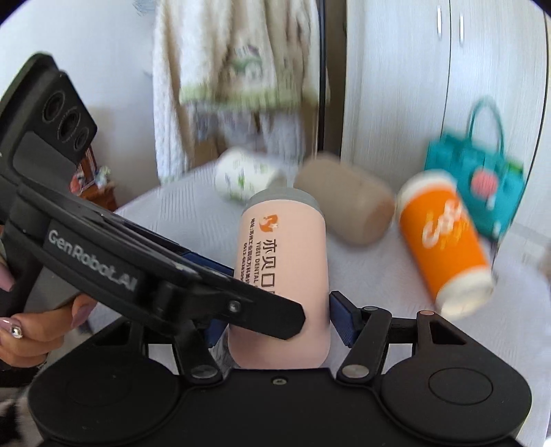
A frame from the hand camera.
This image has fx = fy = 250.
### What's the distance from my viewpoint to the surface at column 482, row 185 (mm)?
489 mm

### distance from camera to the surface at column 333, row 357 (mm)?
179 mm

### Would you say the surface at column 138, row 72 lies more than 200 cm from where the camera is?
no

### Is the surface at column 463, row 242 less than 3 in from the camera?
no

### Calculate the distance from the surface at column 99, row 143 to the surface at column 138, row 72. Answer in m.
0.438 m

